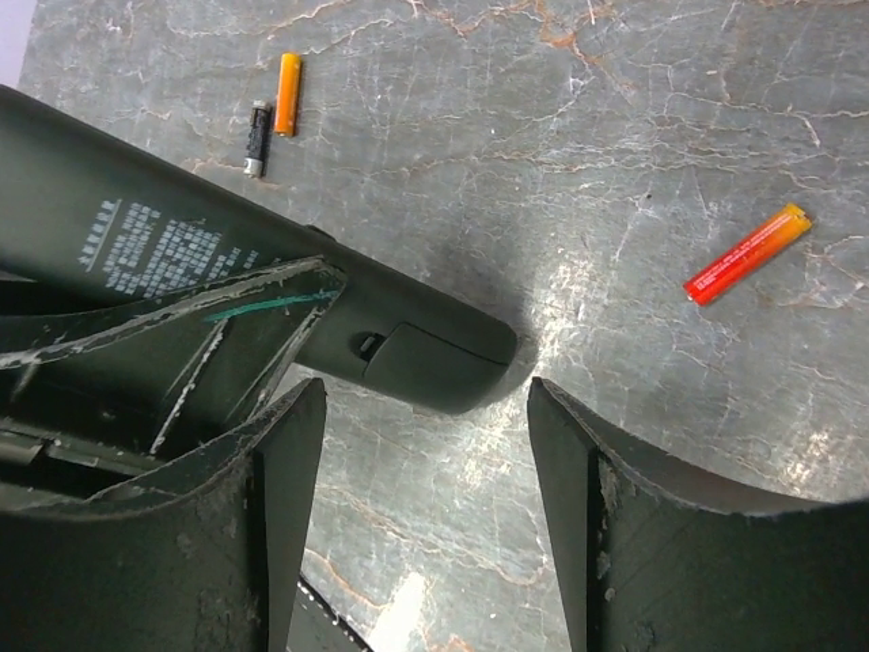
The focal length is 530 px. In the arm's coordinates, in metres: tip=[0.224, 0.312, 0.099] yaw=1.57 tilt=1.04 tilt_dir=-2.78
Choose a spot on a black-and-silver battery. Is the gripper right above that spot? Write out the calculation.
Black-and-silver battery: pixel (261, 114)
Where the gripper would land: (531, 378)
Offset right in the image: about -0.152 m
Offset up in the image: about 0.146 m
Image right, in the arm's axes = (cos(yaw), sin(yaw)) = (cos(1.57), sin(1.57)) = (0.001, 1.000)
Image up, in the arm's axes = (-sin(yaw), cos(yaw)) = (-1.000, 0.001)
Move = offset right * image right + offset up * image up = -0.152 * (0.001, 1.000) + 0.146 * (-1.000, 0.001) = (-0.146, -0.152) m
New position = tip + move = (0.224, 0.312) + (-0.146, -0.152) = (0.078, 0.160) m
Distance to move = sqrt((-0.146)^2 + (-0.152)^2) = 0.211 m
Lined up (within 0.02 m)? 0.211 >= 0.02, so no
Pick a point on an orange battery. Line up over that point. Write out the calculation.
Orange battery: pixel (789, 223)
Where the gripper would land: (531, 378)
Offset right in the image: about 0.093 m
Offset up in the image: about 0.052 m
Image right, in the arm's axes = (cos(yaw), sin(yaw)) = (cos(1.57), sin(1.57)) = (0.001, 1.000)
Image up, in the arm's axes = (-sin(yaw), cos(yaw)) = (-1.000, 0.001)
Move = offset right * image right + offset up * image up = 0.093 * (0.001, 1.000) + 0.052 * (-1.000, 0.001) = (-0.052, 0.093) m
New position = tip + move = (0.224, 0.312) + (-0.052, 0.093) = (0.172, 0.405) m
Distance to move = sqrt((-0.052)^2 + 0.093^2) = 0.107 m
Lined up before the move (within 0.02 m)? 0.107 >= 0.02, so no
